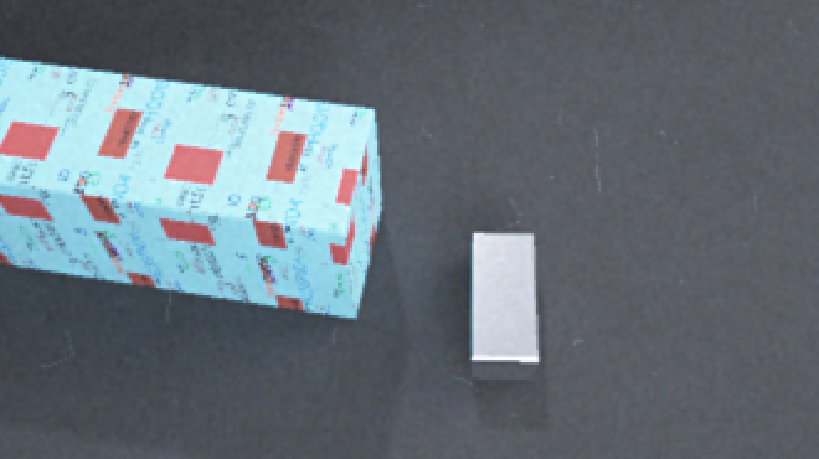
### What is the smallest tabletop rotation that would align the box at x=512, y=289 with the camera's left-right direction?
88 deg

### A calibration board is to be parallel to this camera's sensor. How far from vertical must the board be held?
60 deg

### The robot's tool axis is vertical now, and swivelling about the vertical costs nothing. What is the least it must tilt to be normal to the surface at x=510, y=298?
0 deg

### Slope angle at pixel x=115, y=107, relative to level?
0 deg

